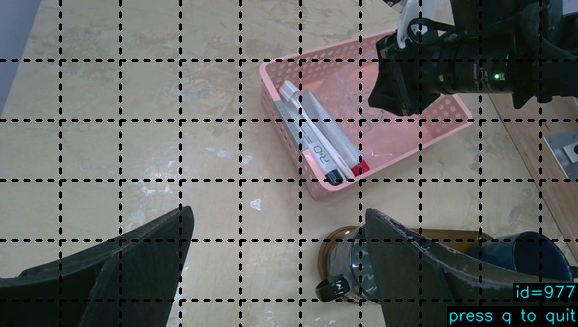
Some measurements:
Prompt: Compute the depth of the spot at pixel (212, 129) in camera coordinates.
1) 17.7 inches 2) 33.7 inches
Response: 1

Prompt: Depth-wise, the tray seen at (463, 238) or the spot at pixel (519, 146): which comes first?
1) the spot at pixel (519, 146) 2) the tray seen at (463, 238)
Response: 2

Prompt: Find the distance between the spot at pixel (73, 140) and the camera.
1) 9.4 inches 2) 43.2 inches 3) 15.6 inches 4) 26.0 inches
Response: 3

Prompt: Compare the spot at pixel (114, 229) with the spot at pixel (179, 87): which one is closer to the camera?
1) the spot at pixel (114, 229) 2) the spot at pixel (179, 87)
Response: 1

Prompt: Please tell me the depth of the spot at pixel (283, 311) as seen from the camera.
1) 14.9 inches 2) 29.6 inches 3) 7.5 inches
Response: 1

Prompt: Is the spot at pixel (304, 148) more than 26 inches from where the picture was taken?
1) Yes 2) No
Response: 2

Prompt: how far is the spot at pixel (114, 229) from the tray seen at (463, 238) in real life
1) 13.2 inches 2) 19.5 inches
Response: 2

